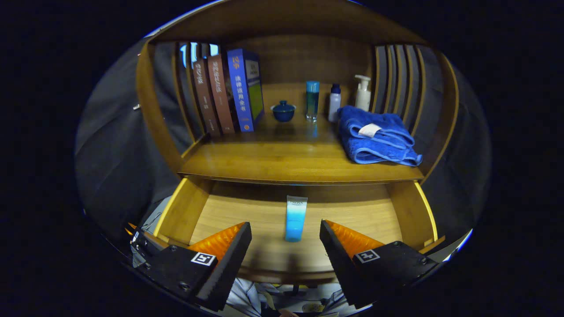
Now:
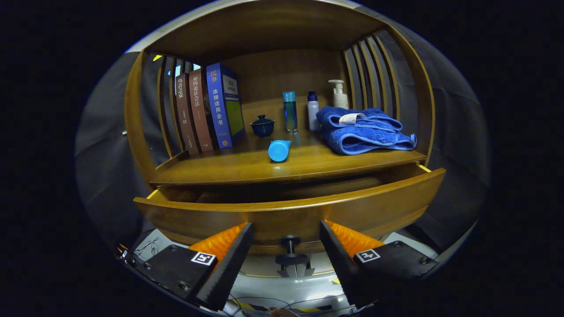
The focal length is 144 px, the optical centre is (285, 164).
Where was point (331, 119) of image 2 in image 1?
[352, 128]
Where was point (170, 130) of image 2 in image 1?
[190, 117]
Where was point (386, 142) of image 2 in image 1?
[394, 159]
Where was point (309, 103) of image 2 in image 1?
[332, 95]
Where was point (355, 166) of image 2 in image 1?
[362, 179]
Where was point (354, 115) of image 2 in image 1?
[374, 129]
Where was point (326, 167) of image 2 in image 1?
[339, 175]
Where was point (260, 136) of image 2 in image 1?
[280, 121]
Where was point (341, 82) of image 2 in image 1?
[367, 79]
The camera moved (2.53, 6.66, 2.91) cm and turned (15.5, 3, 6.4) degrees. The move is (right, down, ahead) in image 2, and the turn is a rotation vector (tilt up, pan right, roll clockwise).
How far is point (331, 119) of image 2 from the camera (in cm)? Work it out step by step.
In image 1: (352, 128)
Lens distortion: too large to triangulate
Estimated depth ≈ 22.8 cm
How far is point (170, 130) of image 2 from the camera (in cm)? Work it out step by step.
In image 1: (190, 117)
Lens distortion: too large to triangulate
Estimated depth ≈ 25.5 cm
